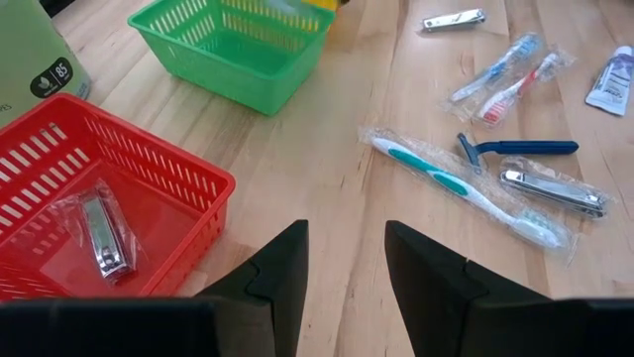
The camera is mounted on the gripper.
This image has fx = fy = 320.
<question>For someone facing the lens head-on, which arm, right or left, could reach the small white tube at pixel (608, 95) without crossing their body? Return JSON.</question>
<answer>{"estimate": "left"}</answer>
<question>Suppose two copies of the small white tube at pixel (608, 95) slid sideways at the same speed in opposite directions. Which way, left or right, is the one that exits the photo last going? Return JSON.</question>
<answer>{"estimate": "left"}</answer>
